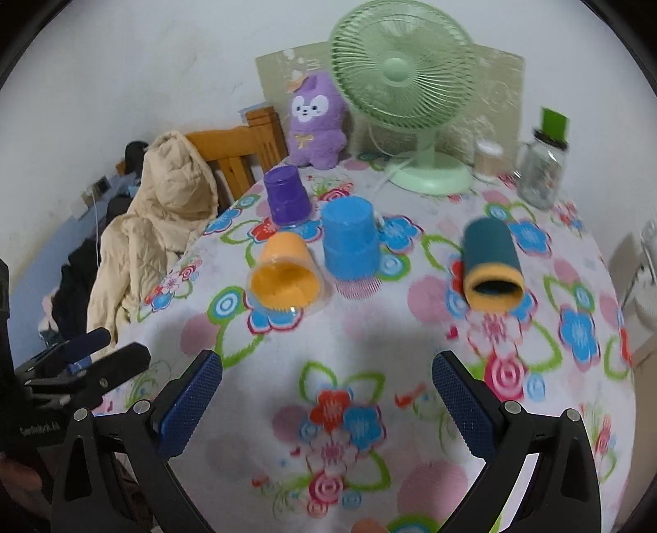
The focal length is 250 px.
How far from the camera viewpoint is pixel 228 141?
1.946 ft

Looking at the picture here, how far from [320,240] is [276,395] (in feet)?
0.701

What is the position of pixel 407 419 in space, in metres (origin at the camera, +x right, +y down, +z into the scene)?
(0.067, 0.115, 0.180)

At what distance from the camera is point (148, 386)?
0.228 meters

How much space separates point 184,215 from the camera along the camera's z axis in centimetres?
66.6

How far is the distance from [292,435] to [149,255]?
0.483 metres

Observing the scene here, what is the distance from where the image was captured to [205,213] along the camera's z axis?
73.4 cm

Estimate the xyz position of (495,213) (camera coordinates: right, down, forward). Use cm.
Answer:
(27.3, -10.8, 33.2)

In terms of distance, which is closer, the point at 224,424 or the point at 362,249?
the point at 224,424

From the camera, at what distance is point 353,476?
15.5 centimetres

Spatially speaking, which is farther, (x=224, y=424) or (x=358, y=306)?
(x=358, y=306)

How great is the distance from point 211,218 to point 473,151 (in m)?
0.763

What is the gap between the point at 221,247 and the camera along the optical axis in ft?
1.231

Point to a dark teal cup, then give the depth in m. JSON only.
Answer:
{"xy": [491, 263], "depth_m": 0.203}

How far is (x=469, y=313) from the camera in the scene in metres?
0.233

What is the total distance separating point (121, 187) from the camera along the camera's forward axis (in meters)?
0.748

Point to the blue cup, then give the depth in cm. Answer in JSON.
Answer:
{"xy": [349, 242], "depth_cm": 25.7}

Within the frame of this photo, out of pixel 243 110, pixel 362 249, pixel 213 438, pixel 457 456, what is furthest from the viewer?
pixel 243 110
